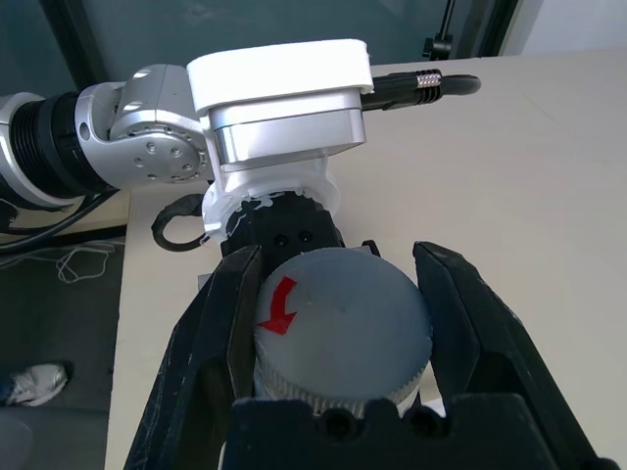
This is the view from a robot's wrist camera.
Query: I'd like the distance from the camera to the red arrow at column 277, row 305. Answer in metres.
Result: The red arrow at column 277, row 305 sits about 0.103 metres away.
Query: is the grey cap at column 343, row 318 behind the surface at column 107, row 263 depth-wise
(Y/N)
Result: N
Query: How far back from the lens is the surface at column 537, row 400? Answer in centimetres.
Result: Roughly 6.8 centimetres.
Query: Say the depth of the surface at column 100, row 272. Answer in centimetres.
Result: 104.4 centimetres or so.
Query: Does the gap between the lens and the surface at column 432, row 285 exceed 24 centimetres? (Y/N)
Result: N
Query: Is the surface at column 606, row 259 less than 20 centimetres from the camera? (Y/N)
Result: N
